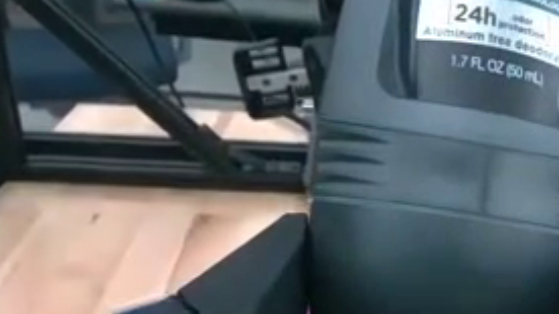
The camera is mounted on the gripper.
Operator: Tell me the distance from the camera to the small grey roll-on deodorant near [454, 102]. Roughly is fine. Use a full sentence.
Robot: In camera coordinates, the small grey roll-on deodorant near [454, 102] has a depth of 0.09 meters.
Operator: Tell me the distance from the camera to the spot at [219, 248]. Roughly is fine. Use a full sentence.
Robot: In camera coordinates, the spot at [219, 248] has a depth of 0.60 meters.
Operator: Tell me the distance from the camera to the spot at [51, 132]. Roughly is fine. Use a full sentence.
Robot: In camera coordinates, the spot at [51, 132] has a depth of 0.75 meters.
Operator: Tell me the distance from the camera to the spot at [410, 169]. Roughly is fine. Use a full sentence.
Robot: In camera coordinates, the spot at [410, 169] has a depth of 0.09 meters.
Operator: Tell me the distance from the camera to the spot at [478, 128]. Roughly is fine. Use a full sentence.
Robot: In camera coordinates, the spot at [478, 128] has a depth of 0.09 meters.
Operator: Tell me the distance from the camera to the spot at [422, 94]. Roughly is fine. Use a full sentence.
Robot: In camera coordinates, the spot at [422, 94] has a depth of 0.09 meters.
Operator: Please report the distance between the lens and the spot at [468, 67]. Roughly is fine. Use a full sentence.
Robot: Measured from the camera, the spot at [468, 67] is 0.09 meters away.
